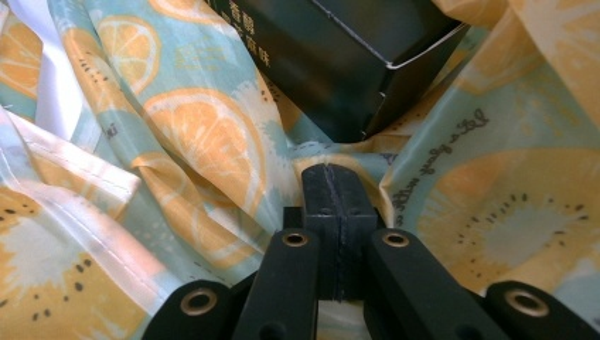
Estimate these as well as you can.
What's the z-distance of the long black cardboard box @ [354, 57] from the camera (centimeters)? Leave out the unit.
Answer:
9.0
How far away from the viewer does the spot at pixel [420, 258] sit (centimeters)? Leave out the unit.
Answer:
6.4
need distance the long black cardboard box @ [354, 57] to the spot at pixel [263, 106]
(in centimeters) Leave out the unit.
Answer:
3.7
Give me the range from the camera to the spot at pixel [420, 31]. (in centimeters) Leave out the unit.
Answer:
8.6
Determine whether the spot at pixel [327, 281] is located at a distance greater than 4 centimeters from the camera. Answer yes or no.
Answer:
yes
Say the depth of the spot at pixel [263, 106]. (in centimeters) Leave out the unit.
Answer:
11.1
So how far away from us is the spot at pixel [302, 184] in this picture (centimeters)? Leave out the unit.
Answer:
9.2
closer to camera: the spot at pixel [365, 254] or the spot at pixel [128, 217]?
Answer:
spot at pixel [365, 254]
